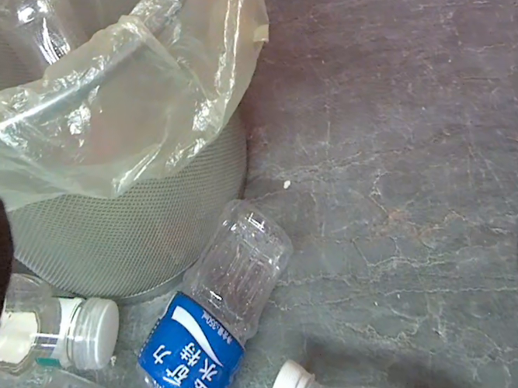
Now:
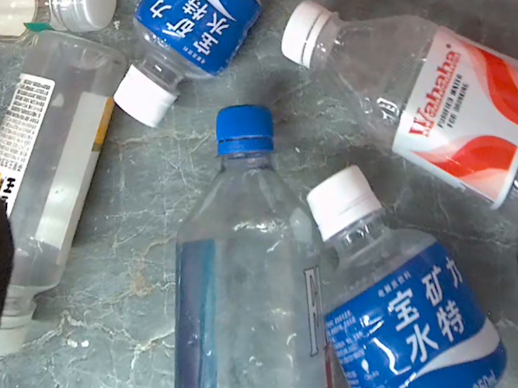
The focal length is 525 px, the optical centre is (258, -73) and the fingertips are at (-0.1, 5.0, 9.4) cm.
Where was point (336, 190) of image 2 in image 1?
out of view
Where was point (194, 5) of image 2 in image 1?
[189, 351]
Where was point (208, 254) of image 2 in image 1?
out of view
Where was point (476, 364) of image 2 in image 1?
out of view
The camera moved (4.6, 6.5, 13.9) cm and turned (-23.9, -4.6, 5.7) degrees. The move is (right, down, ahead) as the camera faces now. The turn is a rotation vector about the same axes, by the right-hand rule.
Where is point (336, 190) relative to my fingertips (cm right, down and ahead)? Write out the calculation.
In image 1: out of view, so can't triangulate
Depth: about 24.6 cm
Right of the camera: about 3.7 cm
Down from the camera: about 11.6 cm
Offset = (right, down, depth) - fingertips = (3.7, 11.6, 24.6) - (-0.1, 5.0, 9.4) = (3.8, 6.6, 15.2) cm
Is that point where the fingertips would close? no
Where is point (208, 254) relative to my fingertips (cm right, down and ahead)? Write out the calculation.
In image 1: out of view, so can't triangulate
Depth: about 23.5 cm
Right of the camera: about -2.2 cm
Down from the camera: about 13.7 cm
Offset = (right, down, depth) - fingertips = (-2.2, 13.7, 23.5) - (-0.1, 5.0, 9.4) = (-2.1, 8.7, 14.1) cm
Is that point where the fingertips would close? no
